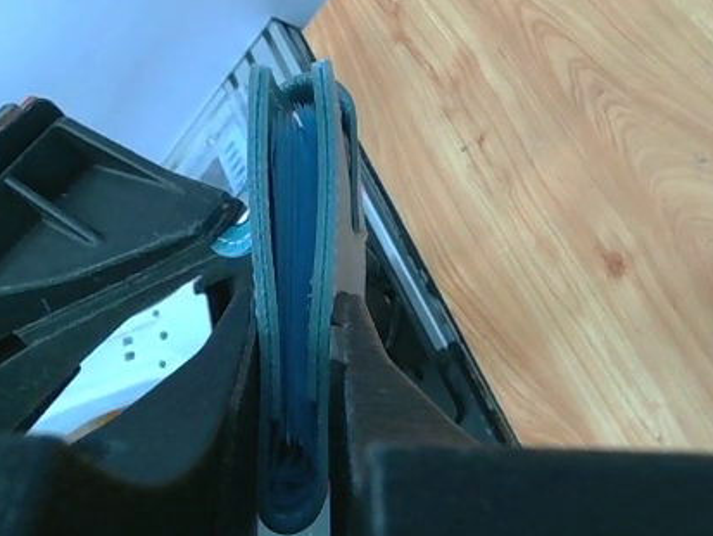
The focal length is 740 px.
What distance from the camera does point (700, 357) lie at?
1.342 feet

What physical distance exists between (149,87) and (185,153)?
0.09 m

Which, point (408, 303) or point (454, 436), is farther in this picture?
point (408, 303)

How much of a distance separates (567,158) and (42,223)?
1.165 ft

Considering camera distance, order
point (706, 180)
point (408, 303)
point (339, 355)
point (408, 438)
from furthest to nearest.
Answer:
point (408, 303)
point (706, 180)
point (339, 355)
point (408, 438)

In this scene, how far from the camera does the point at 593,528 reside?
33 mm

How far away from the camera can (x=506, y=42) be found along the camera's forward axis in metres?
0.51

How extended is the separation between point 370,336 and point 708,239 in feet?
1.13

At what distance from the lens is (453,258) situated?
0.53 metres

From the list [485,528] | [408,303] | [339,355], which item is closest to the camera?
[485,528]

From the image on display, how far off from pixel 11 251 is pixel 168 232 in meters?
0.05

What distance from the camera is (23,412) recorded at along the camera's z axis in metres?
0.20

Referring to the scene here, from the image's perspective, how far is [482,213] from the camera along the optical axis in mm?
511

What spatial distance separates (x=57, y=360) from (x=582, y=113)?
1.214 ft

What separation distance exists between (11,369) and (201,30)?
0.54 m

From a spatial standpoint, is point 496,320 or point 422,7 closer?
point 496,320

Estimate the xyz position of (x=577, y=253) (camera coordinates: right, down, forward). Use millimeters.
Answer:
(136, -10, 461)

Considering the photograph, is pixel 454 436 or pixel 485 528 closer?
pixel 485 528

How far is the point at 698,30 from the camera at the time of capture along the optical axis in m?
0.42

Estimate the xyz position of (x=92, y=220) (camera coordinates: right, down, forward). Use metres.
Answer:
(-0.068, -0.012, 0.188)

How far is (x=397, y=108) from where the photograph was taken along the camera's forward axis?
573 mm

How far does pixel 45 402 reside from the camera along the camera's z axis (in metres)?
0.20

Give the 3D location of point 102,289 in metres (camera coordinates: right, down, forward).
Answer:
(-0.062, 0.005, 0.180)
